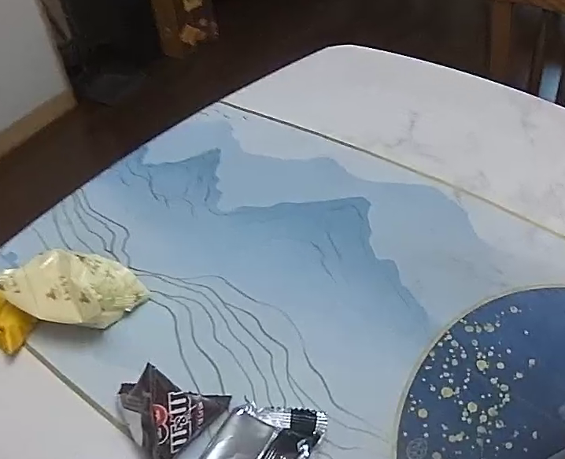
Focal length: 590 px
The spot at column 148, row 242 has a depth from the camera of 0.42 m.
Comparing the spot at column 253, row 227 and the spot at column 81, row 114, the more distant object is the spot at column 81, row 114.
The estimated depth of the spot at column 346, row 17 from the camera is 2.57 m.
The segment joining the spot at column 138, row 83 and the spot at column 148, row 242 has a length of 1.92 m.
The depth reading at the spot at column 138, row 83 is 2.19 m.
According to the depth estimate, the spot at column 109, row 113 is 2.07 m from the camera.
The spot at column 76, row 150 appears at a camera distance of 1.91 m.
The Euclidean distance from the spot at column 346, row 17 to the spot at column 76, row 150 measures 1.37 m.
